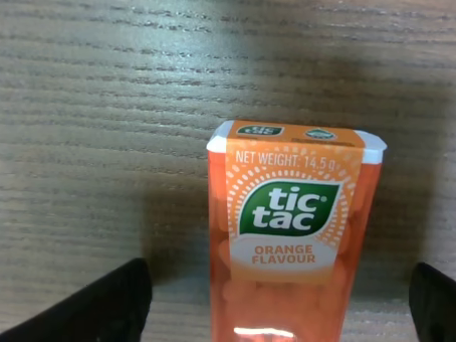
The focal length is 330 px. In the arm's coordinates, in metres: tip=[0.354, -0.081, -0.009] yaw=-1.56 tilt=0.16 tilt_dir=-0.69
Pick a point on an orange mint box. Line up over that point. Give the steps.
Orange mint box: pixel (295, 232)
Where the gripper would land: (274, 282)
Offset right in the image ~ 0.005 m
Offset up in the image ~ 0.024 m
Image right, in the arm's axes = (cos(yaw), sin(yaw)) = (cos(-1.56), sin(-1.56)) = (0.011, -1.000)
Image up, in the arm's axes = (-sin(yaw), cos(yaw)) = (1.000, 0.011)
Move = offset right * image right + offset up * image up = 0.005 * (0.011, -1.000) + 0.024 * (1.000, 0.011) = (0.024, -0.005) m
Goal = tip + move = (0.354, -0.081) + (0.024, -0.005) = (0.378, -0.086) m
Length of the move = sqrt(0.024**2 + (-0.005)**2) = 0.025 m
Already lined up (within 0.02 m)? 0.025 >= 0.02, so no
